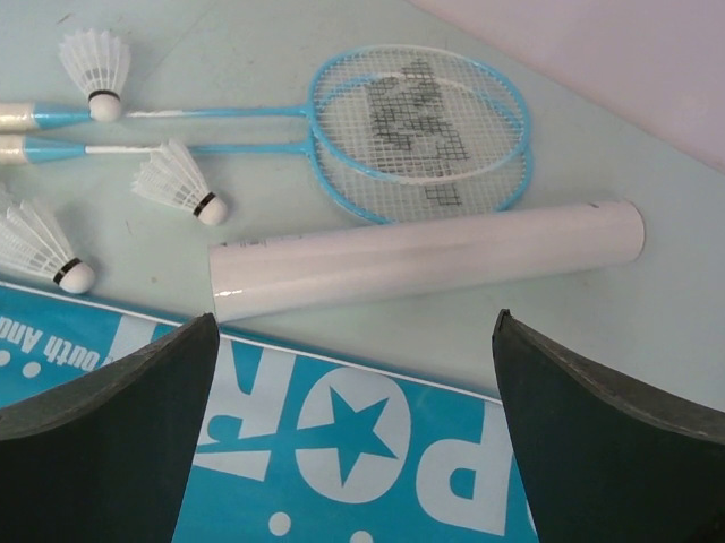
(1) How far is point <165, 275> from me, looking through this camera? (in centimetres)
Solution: 42.8 cm
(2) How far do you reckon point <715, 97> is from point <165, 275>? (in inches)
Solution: 23.4 in
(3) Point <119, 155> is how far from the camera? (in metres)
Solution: 0.464 m
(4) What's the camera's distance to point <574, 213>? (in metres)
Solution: 0.455 m
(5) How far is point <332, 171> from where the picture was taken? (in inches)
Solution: 19.4 in
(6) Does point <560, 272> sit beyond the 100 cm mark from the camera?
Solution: No
